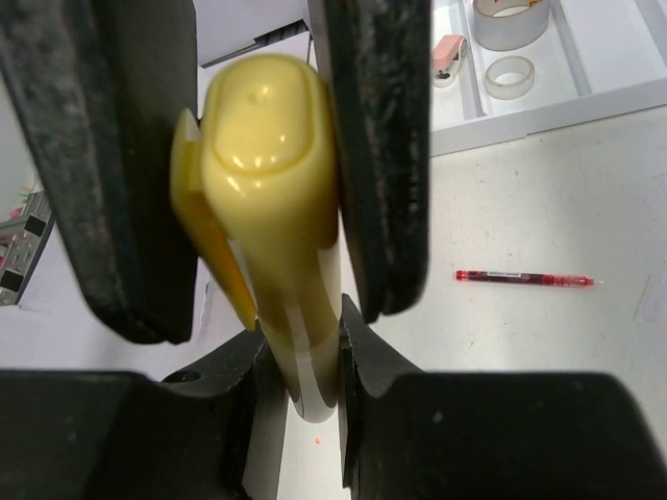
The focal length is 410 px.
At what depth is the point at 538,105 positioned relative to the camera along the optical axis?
40.9cm

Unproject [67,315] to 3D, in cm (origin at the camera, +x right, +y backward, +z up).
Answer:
(-40.0, -60.6, -8.9)

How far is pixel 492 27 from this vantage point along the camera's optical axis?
486mm

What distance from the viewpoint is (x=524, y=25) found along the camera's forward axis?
0.474 m

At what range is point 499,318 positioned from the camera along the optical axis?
0.373 meters

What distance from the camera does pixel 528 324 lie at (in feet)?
1.183

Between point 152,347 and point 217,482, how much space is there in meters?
0.514

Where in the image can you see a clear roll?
[512,71]

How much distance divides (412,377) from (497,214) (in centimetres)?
41.8

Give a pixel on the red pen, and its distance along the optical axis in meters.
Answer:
(526, 278), 0.373 meters

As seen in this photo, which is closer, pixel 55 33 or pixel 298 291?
pixel 55 33

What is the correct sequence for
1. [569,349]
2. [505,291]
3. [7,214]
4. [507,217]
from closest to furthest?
[569,349], [505,291], [507,217], [7,214]

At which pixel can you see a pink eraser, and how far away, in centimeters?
(448,53), 49.2 centimeters

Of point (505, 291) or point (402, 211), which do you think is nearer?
point (402, 211)

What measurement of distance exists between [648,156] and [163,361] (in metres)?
0.569

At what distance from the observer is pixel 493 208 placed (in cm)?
42.2

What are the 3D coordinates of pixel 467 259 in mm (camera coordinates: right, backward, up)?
(134, -408, -4)

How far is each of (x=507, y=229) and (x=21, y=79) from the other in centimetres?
42.4

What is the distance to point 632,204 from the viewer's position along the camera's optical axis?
0.371m

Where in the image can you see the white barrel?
(313,359)

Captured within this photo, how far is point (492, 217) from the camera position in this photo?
0.418 meters
